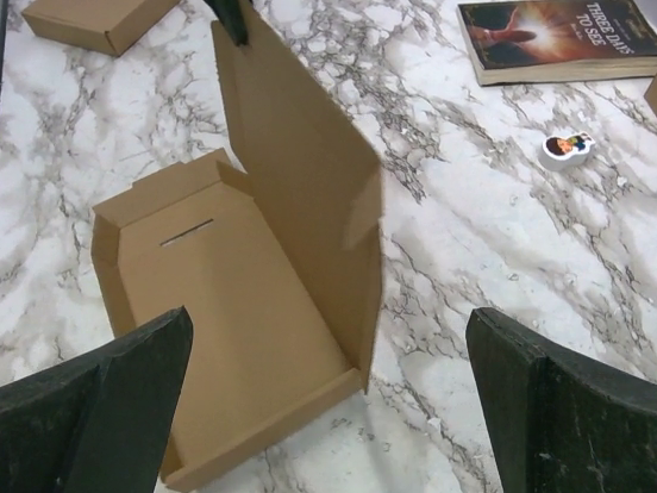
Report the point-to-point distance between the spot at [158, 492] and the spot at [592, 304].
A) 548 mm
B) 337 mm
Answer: B)
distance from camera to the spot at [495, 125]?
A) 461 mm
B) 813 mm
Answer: A)
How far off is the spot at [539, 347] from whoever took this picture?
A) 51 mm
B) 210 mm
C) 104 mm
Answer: C)
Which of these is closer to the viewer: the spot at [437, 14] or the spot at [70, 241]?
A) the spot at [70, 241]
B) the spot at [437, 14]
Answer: A)
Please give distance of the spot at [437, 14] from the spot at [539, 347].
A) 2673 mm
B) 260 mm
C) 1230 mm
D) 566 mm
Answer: D)
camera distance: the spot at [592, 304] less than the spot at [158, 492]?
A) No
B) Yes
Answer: A)
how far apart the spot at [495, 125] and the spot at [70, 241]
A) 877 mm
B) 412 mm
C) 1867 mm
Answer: B)
